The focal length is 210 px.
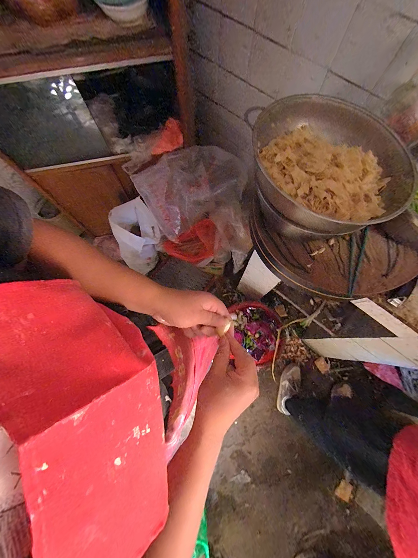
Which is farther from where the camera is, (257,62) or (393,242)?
(257,62)

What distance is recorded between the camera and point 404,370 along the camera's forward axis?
2.956 feet

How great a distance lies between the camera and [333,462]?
1.173m

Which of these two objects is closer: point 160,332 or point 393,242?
point 160,332

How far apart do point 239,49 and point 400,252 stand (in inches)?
37.33

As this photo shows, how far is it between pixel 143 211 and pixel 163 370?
3.420 ft

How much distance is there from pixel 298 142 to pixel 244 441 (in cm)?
144.2

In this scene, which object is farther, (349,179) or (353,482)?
(353,482)

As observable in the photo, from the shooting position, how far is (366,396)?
1.235m

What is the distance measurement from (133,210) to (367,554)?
6.665ft

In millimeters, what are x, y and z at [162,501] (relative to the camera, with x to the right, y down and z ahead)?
(-44, 211, 201)

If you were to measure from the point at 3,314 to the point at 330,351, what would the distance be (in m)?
1.336

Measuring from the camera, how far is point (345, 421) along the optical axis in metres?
1.238

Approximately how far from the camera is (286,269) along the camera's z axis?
585mm

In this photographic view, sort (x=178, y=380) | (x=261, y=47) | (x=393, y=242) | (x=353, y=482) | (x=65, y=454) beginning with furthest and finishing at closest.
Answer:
(x=353, y=482) → (x=261, y=47) → (x=393, y=242) → (x=178, y=380) → (x=65, y=454)

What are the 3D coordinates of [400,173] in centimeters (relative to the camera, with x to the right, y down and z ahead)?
(40.2, -22.2, 44.4)

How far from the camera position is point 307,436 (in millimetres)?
1207

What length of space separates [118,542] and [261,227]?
1.930 feet

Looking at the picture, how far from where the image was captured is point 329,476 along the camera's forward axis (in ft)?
3.811

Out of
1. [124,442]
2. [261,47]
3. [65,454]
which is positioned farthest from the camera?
[261,47]

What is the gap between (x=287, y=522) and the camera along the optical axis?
1.133m

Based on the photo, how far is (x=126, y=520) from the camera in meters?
0.167

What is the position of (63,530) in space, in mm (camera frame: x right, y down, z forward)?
(-85, 148, 124)
